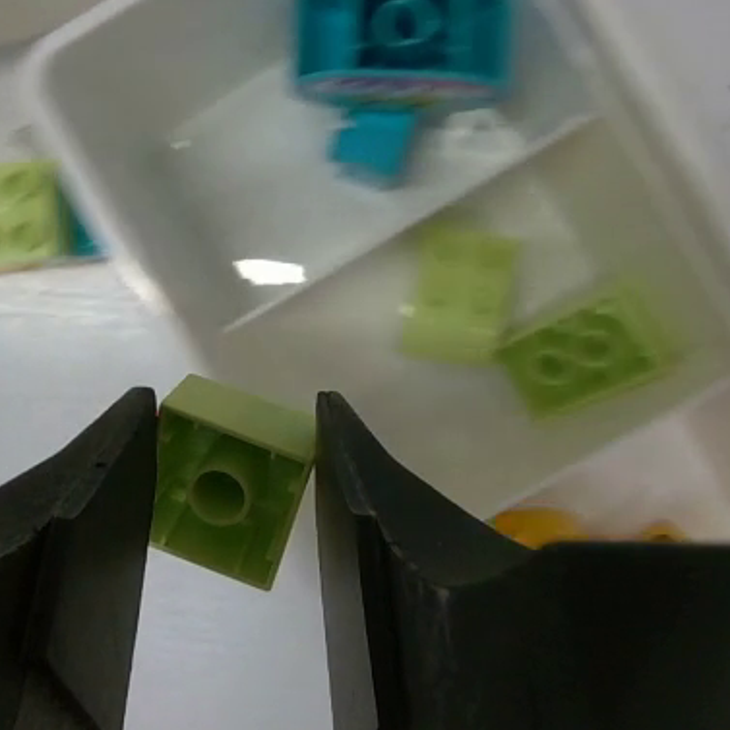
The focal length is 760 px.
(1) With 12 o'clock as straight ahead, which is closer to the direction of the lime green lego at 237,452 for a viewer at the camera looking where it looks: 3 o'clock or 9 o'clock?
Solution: 9 o'clock.
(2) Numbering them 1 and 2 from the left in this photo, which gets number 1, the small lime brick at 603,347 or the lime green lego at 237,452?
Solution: The lime green lego.
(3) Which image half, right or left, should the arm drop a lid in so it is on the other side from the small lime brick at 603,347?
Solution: Left.
